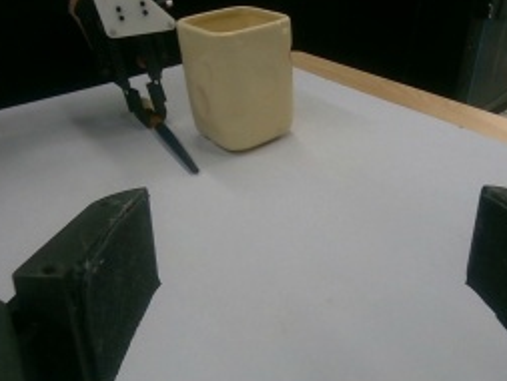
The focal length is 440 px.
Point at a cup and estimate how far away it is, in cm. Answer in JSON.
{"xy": [233, 39], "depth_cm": 35.0}
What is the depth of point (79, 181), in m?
0.394
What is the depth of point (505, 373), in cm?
21.9
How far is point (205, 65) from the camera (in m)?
0.373
